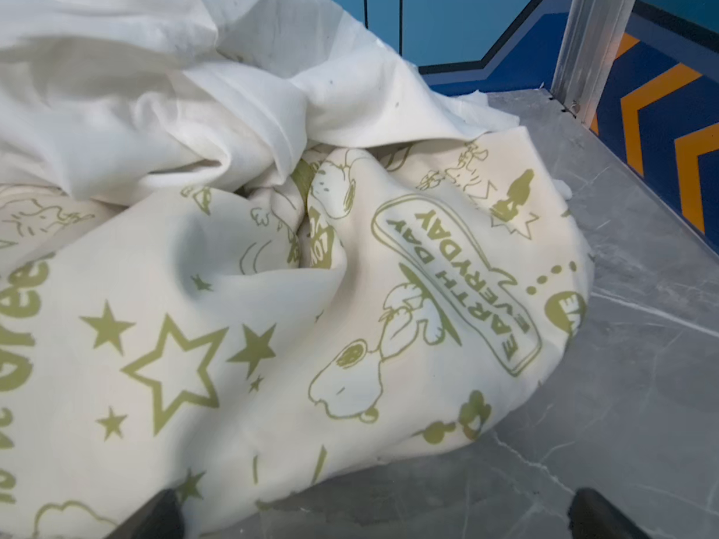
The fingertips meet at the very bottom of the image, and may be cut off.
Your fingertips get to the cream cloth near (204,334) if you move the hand 4.1 cm to the left, 3.4 cm up and 2.0 cm forward.
